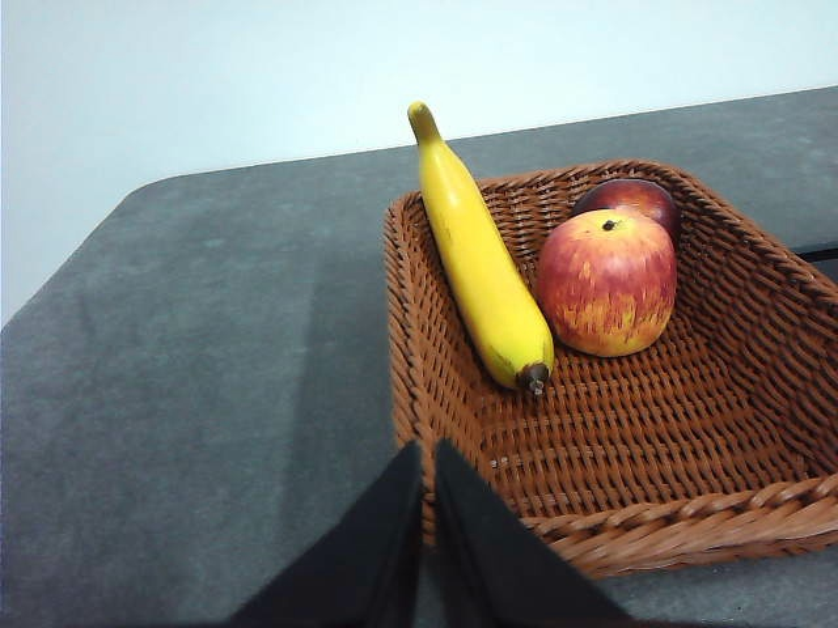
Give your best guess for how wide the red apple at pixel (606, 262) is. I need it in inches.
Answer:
2.6 inches
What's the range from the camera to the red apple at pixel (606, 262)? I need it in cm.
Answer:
28.2 centimetres
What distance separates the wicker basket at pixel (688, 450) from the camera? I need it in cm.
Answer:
25.9 centimetres
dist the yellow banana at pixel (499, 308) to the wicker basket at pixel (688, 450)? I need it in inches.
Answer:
4.1 inches
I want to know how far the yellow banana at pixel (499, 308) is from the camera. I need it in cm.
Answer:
29.3 centimetres
